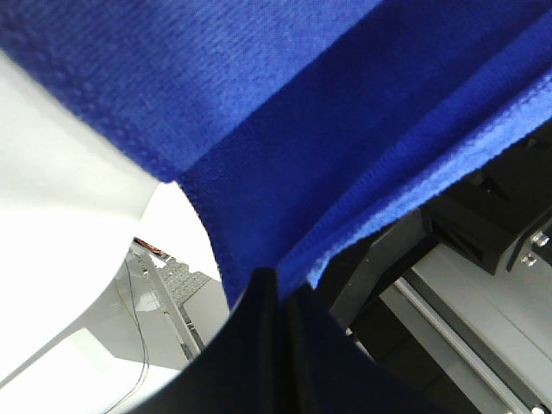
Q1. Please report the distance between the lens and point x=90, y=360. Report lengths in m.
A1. 0.643 meters

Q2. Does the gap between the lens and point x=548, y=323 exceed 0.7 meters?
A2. no

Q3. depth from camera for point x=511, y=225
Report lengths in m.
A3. 0.231 meters

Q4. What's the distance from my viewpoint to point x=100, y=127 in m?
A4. 0.084 meters

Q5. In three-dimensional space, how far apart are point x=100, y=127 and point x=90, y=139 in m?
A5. 0.004 meters

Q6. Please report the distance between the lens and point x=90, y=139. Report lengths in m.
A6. 0.086 meters

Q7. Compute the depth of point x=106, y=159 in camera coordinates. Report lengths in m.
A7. 0.091 meters

